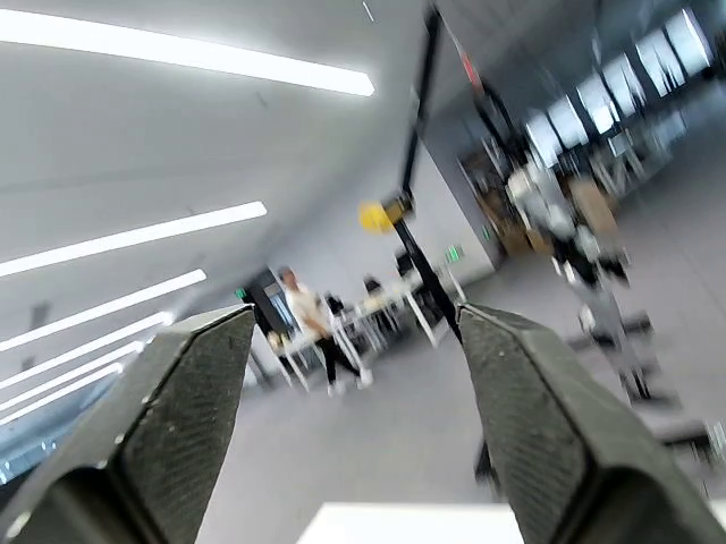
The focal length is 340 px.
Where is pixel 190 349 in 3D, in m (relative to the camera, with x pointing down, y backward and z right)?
(0.011, -0.067, -0.033)

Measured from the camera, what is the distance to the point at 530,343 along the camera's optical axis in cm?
6.7

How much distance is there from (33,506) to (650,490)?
0.084 meters

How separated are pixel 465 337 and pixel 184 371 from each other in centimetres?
7.1

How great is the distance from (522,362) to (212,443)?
6.7cm

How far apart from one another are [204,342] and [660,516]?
3.14 inches

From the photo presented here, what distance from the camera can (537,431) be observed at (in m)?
0.063

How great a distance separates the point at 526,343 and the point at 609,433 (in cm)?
1.9

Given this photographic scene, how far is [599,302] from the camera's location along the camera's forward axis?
137.5 cm

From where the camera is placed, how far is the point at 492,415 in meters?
0.080

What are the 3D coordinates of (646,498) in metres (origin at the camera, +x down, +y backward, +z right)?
(0.028, -0.047, 0.040)

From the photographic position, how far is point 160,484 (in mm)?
60

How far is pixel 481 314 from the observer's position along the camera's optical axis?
0.282 feet

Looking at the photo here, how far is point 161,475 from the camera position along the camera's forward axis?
0.198 ft

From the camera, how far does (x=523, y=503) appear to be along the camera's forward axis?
0.068 meters

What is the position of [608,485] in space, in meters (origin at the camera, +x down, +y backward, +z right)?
(0.028, -0.050, 0.036)

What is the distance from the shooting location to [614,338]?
1411 millimetres
